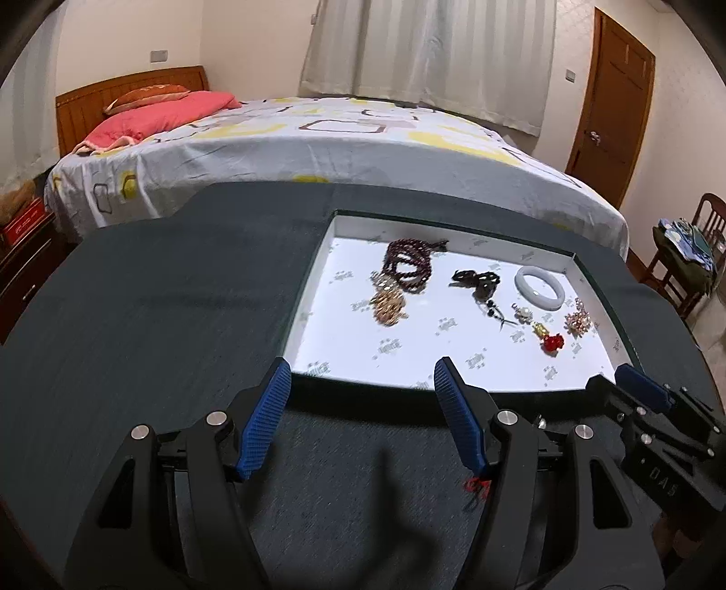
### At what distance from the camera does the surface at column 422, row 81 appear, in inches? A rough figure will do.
54

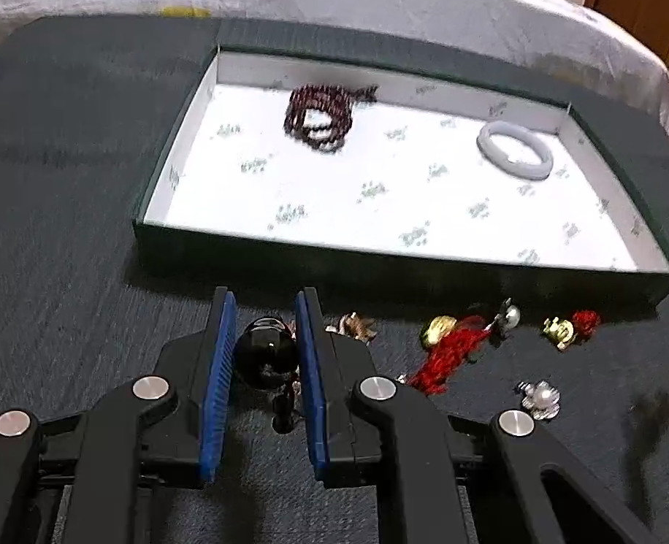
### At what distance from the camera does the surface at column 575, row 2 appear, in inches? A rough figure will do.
68

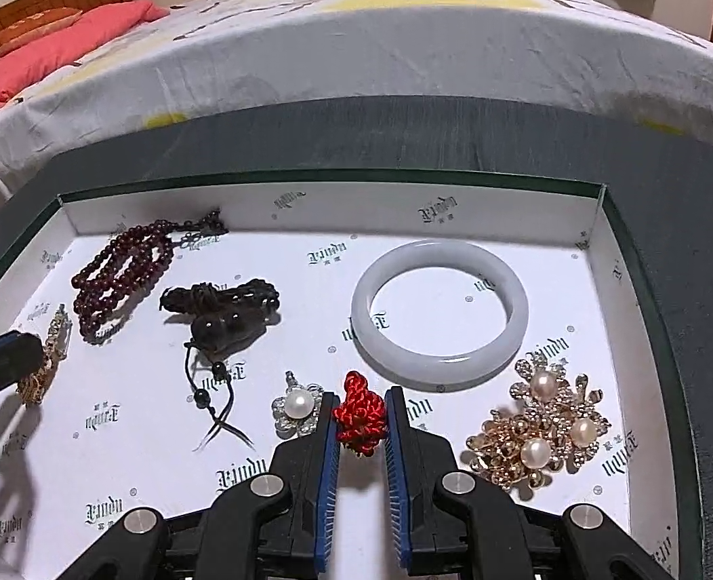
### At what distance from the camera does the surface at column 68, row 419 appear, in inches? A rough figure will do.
6

